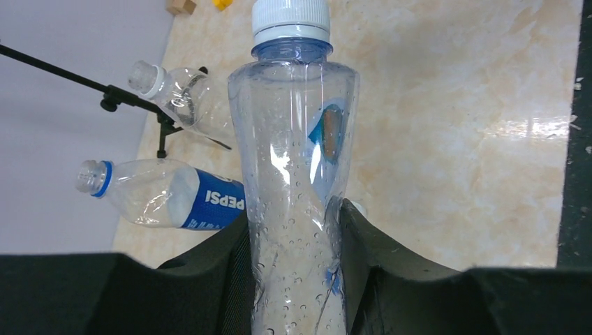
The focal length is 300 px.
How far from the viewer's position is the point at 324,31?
4.50 inches

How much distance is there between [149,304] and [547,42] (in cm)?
37.3

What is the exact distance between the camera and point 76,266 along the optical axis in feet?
0.107

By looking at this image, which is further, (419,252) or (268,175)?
(419,252)

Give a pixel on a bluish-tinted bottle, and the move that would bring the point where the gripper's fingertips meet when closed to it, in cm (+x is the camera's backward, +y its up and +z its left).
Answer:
(293, 174), offset (4.4, 1.7, 0.3)

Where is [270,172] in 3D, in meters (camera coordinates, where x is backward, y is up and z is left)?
(-0.105, -0.002, 0.011)

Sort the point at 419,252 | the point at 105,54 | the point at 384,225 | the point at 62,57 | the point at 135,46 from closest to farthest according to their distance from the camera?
1. the point at 419,252
2. the point at 384,225
3. the point at 62,57
4. the point at 105,54
5. the point at 135,46

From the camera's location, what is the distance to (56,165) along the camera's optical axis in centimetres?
54.1

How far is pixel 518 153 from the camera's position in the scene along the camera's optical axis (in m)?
0.273

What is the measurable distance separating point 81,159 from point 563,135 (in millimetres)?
720

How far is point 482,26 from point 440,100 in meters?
0.087

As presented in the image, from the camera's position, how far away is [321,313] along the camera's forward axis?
107 millimetres

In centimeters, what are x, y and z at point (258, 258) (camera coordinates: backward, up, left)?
(-10.9, -3.3, 1.5)

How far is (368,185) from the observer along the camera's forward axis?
0.346 metres

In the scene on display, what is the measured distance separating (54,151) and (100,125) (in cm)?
9.1

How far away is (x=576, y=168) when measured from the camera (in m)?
0.251

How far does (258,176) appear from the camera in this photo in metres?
0.107

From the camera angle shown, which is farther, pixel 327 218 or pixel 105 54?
pixel 105 54
